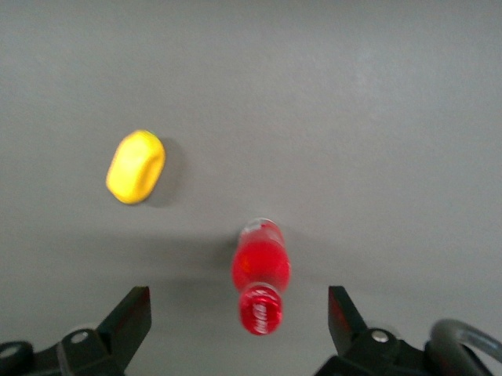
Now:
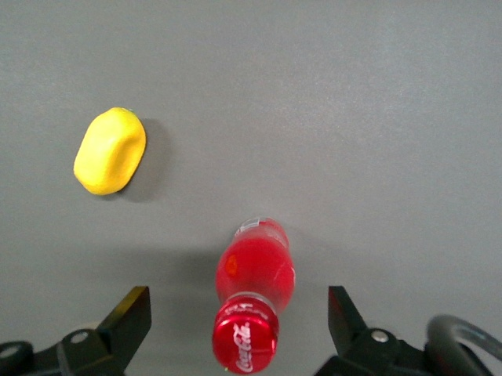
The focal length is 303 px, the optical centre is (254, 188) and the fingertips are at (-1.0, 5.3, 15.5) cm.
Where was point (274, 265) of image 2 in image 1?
[275, 263]
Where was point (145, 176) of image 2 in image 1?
[164, 186]
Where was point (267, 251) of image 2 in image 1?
[270, 251]
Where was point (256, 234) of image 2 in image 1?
[261, 238]
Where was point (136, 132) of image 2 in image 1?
[157, 151]
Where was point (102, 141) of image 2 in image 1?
[131, 160]
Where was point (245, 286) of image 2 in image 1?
[257, 278]
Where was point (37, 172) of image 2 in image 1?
[72, 183]
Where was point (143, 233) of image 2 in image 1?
[163, 233]
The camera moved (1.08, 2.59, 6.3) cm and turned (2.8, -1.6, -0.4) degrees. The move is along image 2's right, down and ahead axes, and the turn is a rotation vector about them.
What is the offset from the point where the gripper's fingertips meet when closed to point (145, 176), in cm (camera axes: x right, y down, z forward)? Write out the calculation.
Match in image 1: (164, 186)
Lens distortion: small
Corrected for the turn = (164, 186) rotated by (-2.8, 1.6, 0.4) degrees = (173, 200)
Disparity in x = 173 - 145 = 28 px
Pixels from centre = 173 - 254 = -81 px
Depth = (focal length × move right - pixels from centre × move ahead) / disparity = (303 × 1.08 - (-81) × 6.3) / 28 = (327.24 - (-510.3)) / 28 = 837.54 / 28 = 29.9 cm
Right of the camera = (x - centre x) × depth / focal length = (145 - 254) × 29.9 / 303 = -10.8 cm
Down from the camera = (y - centre y) × depth / focal length = (176 - 188) × 29.9 / 303 = -1.2 cm
Offset = (right, down, depth) - fingertips = (-10.8, -1.2, 29.9) - (-1.0, 5.3, 15.5) = (-9.8, -6.5, 14.4) cm
Between the fingers? no
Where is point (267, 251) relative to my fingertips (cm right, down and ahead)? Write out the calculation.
Match in image 1: (270, 251)
Lens distortion: small
Corrected for the turn = (270, 251) rotated by (-2.8, 1.6, 0.4) degrees = (278, 267)
Disparity in y = 267 - 251 = 16 px
Pixels from centre = 267 - 188 = 79 px
Depth = (focal length × move down - pixels from centre × move ahead) / disparity = (303 × 2.59 - 79 × 6.3) / 16 = (784.77 - 497.7) / 16 = 287.07 / 16 = 17.9 cm
Right of the camera = (x - centre x) × depth / focal length = (267 - 254) × 17.9 / 303 = 0.8 cm
Down from the camera = (y - centre y) × depth / focal length = (251 - 188) × 17.9 / 303 = 3.7 cm
Offset = (right, down, depth) - fingertips = (0.8, 3.7, 17.9) - (-1.0, 5.3, 15.5) = (1.8, -1.6, 2.4) cm
Between the fingers? no
